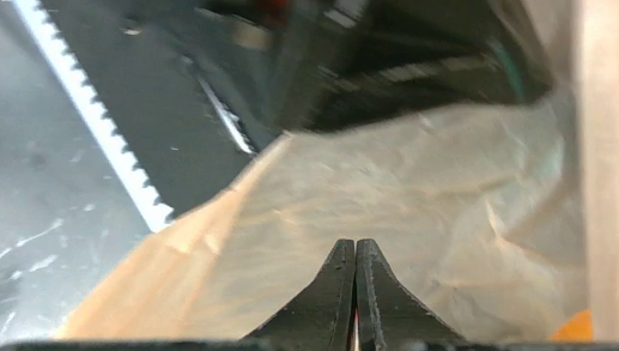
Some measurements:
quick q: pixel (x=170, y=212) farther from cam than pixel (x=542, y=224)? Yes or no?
yes
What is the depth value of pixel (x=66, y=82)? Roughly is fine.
0.29 m
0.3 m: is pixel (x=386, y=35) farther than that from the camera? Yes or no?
no
